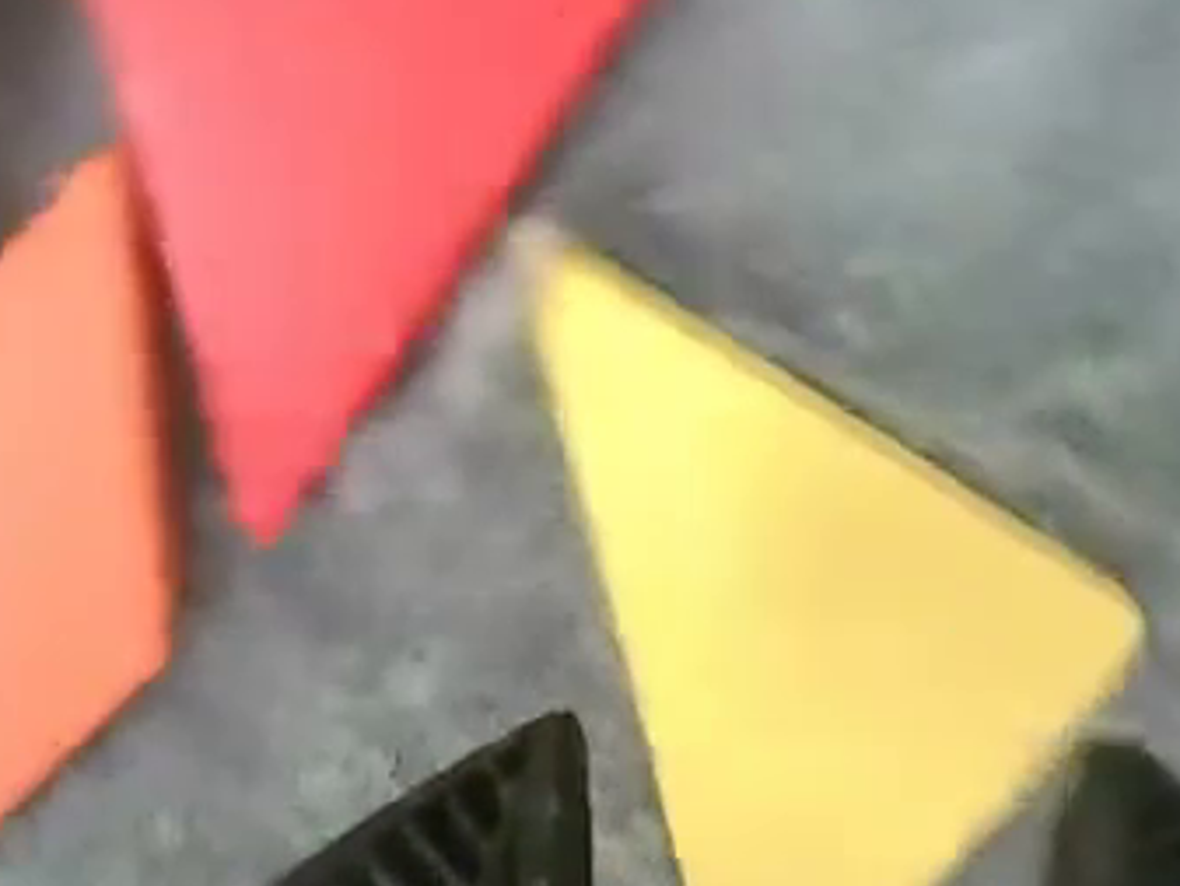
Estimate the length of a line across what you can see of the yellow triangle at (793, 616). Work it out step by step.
Actual span ≈ 4.3 cm
Endpoints: (629, 661), (1055, 546)
Apparent span = √((1055 − 629)² + (661 − 546)²) = 441 px
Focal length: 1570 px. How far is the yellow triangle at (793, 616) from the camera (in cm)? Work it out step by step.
Distance from the camera = focal length × actual span ÷ apparent span = 1570 × 4.3 ÷ 441 = 15.3 cm
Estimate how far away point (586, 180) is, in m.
0.14
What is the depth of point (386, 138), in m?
0.14
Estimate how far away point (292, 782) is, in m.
0.17
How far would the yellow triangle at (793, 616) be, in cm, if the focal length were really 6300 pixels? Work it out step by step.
Distance from the camera = focal length × actual span ÷ apparent span = 6300 × 4.3 ÷ 441 = 61.4 cm
